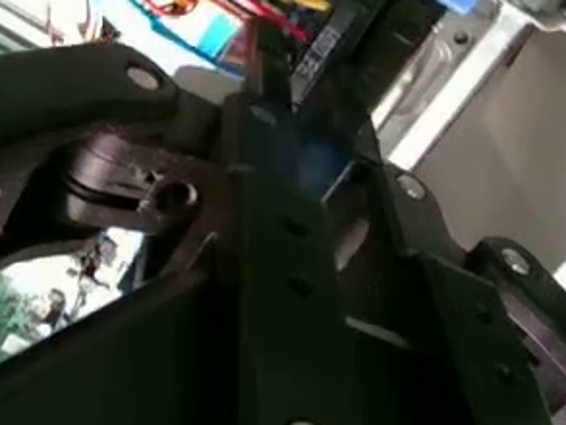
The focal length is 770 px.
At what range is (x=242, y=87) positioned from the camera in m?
0.127

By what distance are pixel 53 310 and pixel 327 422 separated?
1.026 ft

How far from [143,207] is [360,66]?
6.5 cm

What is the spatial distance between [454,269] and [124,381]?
0.049m

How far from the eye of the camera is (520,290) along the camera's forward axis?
0.118 meters

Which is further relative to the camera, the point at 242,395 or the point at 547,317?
the point at 547,317

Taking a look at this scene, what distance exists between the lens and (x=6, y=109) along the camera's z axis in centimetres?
8.7

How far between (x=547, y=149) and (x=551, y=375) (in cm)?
13.6

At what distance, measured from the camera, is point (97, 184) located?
4.19 inches

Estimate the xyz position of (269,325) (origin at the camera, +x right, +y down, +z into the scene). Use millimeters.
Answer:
(-1, 11, 77)

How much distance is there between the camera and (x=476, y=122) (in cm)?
29.8

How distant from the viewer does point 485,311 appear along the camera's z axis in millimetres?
99

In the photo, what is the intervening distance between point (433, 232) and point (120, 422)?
0.213ft

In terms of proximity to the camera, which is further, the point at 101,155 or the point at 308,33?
the point at 308,33

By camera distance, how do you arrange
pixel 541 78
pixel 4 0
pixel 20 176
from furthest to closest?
pixel 4 0
pixel 541 78
pixel 20 176

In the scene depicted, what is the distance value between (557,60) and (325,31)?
13.4 centimetres

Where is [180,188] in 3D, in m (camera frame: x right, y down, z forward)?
(-0.015, -0.004, 0.109)

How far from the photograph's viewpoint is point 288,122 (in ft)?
0.383

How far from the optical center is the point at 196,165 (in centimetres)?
10.9

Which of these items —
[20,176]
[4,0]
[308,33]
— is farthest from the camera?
[4,0]

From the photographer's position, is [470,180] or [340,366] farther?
[470,180]

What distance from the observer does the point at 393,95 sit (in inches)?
6.32

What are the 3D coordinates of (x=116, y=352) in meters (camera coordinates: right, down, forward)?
(-0.016, 0.013, 0.075)
